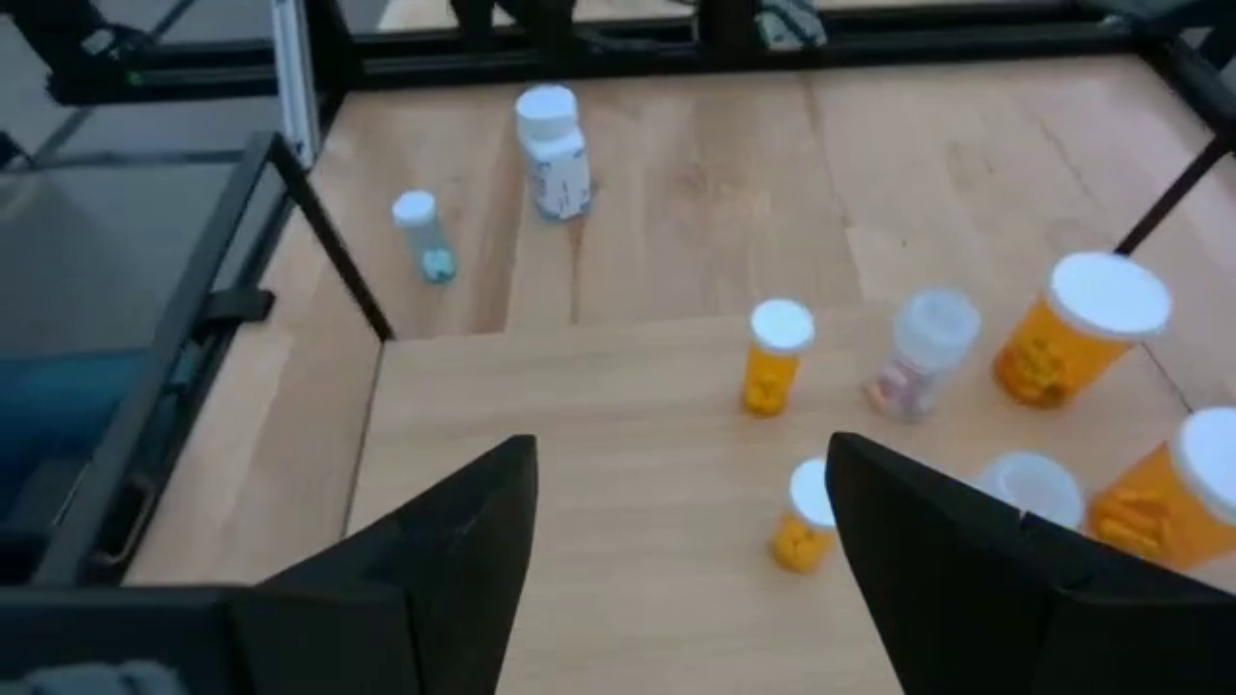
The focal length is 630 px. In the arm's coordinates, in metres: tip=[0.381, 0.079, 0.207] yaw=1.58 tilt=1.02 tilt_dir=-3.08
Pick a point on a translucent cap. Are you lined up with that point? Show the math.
Translucent cap: at (547, 114)
Going straight down, the gripper lands at: (684, 665)
Error right in the picture ≈ -0.071 m
Error up in the picture ≈ 0.319 m
Picture right, in the arm's axes = (cos(yaw), sin(yaw)) = (cos(1.58), sin(1.58)) = (-0.009, 1.000)
Picture up, in the arm's axes = (-sin(yaw), cos(yaw)) = (-1.000, -0.009)
Move = error right × picture right + error up × picture up = -0.071 × (-0.009, 1.000) + 0.319 × (-1.000, -0.009) = (-0.318, -0.074) m
Target = tip + move = (0.381, 0.079) + (-0.318, -0.074) = (0.063, 0.005) m
Distance to move = √((-0.318)² + (-0.074)²) = 0.326 m
Lined up (within 0.02 m)? 0.326 ≥ 0.02, so no
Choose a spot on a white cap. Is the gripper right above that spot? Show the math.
White cap: at (1109, 296)
Going straight down, the gripper lands at: (684, 665)
Error right in the picture ≈ 0.184 m
Error up in the picture ≈ 0.125 m
Picture right, in the arm's axes = (cos(yaw), sin(yaw)) = (cos(1.58), sin(1.58)) = (-0.009, 1.000)
Picture up, in the arm's axes = (-sin(yaw), cos(yaw)) = (-1.000, -0.009)
Move = error right × picture right + error up × picture up = 0.184 × (-0.009, 1.000) + 0.125 × (-1.000, -0.009) = (-0.127, 0.183) m
Target = tip + move = (0.381, 0.079) + (-0.127, 0.183) = (0.254, 0.262) m
Distance to move = √((-0.127)² + 0.183²) = 0.223 m
Lined up (within 0.02 m)? 0.223 ≥ 0.02, so no
